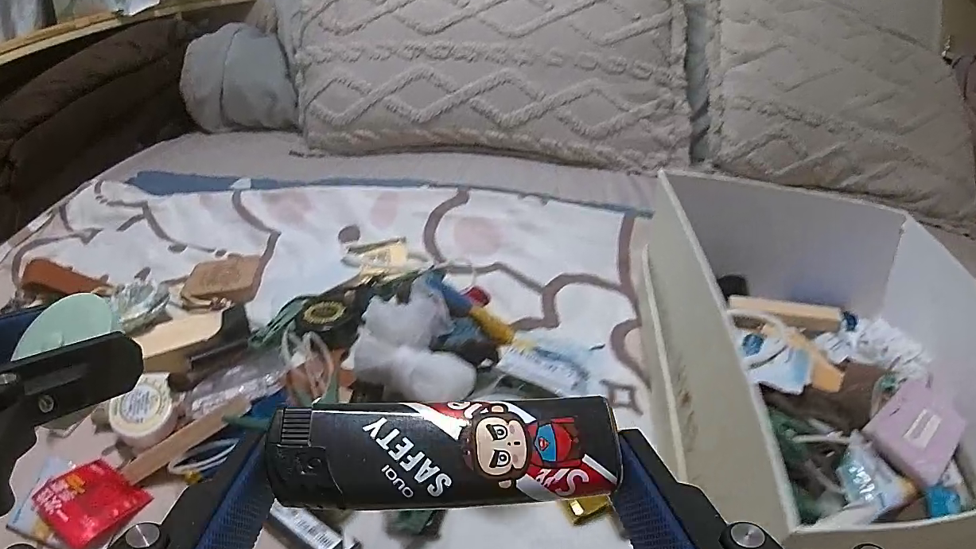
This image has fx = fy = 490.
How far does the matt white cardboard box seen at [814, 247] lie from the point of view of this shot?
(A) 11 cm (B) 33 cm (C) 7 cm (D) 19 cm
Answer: B
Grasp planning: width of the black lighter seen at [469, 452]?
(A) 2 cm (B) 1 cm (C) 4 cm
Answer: A
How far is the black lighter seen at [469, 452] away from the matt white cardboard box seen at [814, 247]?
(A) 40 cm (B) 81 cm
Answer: A
